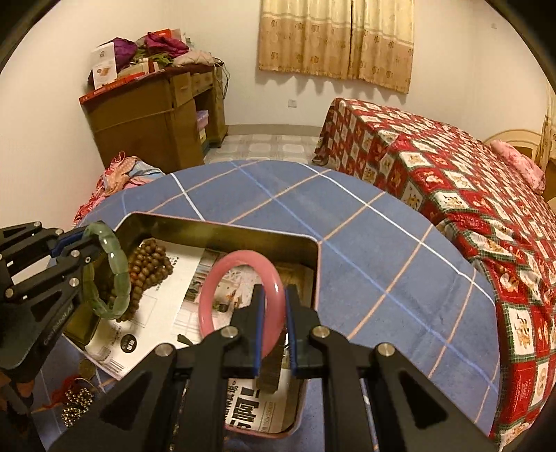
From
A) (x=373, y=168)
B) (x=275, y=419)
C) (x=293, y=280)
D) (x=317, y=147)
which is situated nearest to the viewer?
(x=275, y=419)

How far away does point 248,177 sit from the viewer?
30.9 cm

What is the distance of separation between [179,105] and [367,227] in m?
1.07

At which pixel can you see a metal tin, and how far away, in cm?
(222,231), 19.3 cm

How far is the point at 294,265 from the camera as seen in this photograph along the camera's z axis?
0.674ft

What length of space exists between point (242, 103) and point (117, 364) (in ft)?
7.36

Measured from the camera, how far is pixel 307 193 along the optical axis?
0.28 meters

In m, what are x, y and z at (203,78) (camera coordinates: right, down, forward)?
(-0.484, -1.125, 1.146)

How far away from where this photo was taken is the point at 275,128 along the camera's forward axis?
200.9 centimetres

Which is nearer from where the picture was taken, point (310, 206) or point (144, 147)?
point (310, 206)

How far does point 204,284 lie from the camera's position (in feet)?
0.52

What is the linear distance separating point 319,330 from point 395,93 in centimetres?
251.6

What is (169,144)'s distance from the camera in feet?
3.14

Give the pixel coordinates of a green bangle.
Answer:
(115, 271)

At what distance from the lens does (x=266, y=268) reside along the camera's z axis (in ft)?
0.42

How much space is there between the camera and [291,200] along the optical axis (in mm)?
277

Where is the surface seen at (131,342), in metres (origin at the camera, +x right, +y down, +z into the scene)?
(-0.127, 0.096, 0.145)

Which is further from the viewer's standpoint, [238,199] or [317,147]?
[317,147]

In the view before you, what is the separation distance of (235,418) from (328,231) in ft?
0.69
